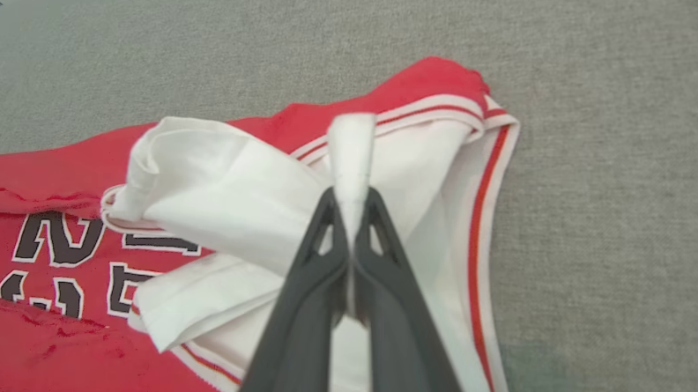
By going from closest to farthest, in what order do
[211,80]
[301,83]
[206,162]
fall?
[206,162], [301,83], [211,80]

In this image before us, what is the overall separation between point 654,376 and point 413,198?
0.092 metres

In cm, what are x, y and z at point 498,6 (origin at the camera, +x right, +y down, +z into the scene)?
(7.0, -8.9, 19.7)

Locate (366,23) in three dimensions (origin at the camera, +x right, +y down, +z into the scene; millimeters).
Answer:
(9, -92, 225)

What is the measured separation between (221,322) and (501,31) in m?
0.173

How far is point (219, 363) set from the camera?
0.169m

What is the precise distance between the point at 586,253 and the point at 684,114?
6.3cm

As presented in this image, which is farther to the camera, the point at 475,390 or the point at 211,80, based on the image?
the point at 211,80

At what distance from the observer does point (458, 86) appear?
161 millimetres

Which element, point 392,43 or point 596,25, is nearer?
point 596,25

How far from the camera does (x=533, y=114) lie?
0.171 meters

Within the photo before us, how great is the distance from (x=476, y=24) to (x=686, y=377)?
15.8cm

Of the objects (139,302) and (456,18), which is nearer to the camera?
(139,302)

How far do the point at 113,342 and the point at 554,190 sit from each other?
0.206m

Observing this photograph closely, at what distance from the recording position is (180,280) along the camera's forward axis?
0.173 metres

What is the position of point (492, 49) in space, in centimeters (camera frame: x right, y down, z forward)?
(6.4, -6.6, 18.9)

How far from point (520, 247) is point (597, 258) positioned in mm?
25

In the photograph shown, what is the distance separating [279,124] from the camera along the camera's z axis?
209 millimetres

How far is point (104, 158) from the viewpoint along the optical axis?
23.9cm

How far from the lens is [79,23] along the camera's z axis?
36.6 centimetres

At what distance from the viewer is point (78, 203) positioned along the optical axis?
0.234m

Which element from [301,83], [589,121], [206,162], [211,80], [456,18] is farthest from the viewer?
[211,80]

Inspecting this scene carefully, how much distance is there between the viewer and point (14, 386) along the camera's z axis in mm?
221
